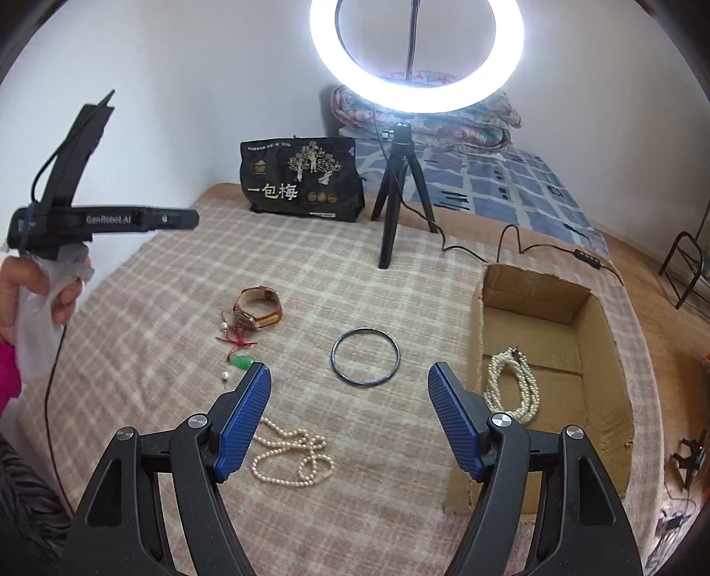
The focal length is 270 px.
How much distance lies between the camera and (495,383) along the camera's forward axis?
222 millimetres

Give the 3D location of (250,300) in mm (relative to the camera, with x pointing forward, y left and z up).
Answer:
(330, 125, -8)

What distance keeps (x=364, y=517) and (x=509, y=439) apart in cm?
17.1

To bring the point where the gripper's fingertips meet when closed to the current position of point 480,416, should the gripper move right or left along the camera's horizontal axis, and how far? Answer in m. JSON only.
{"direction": "right", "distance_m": 0.041}

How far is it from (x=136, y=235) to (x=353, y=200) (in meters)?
0.457

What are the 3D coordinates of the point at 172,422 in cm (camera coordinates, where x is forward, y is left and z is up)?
(21.5, 18.2, -13.2)

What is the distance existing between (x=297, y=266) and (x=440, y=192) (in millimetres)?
417

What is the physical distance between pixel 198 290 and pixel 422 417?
0.334 meters

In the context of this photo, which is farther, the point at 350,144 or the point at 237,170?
the point at 237,170

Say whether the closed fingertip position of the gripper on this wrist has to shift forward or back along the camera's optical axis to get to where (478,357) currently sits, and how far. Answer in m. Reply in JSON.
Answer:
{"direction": "forward", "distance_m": 0.074}

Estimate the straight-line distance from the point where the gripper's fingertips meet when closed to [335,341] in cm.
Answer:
16.2

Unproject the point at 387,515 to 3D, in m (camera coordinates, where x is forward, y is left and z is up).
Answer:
(0.162, -0.030, -0.174)

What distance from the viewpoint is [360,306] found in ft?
1.066

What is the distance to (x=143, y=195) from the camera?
16.70 inches

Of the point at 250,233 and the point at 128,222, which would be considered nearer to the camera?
the point at 128,222

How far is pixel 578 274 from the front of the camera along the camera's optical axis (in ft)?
1.159

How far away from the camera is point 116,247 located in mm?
397

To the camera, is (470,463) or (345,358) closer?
(470,463)

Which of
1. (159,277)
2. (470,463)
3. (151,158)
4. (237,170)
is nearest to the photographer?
(470,463)

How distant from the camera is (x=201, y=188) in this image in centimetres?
57.4

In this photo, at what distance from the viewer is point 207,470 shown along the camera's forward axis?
56mm

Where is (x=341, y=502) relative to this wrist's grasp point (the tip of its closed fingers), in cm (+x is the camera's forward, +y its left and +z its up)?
(4.3, 0.7, -13.0)

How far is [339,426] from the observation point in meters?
0.221

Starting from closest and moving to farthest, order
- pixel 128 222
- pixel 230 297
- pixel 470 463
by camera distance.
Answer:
pixel 470 463, pixel 128 222, pixel 230 297

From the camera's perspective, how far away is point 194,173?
535 mm

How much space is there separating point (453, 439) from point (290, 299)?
0.284m

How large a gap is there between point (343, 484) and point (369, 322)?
0.176 metres
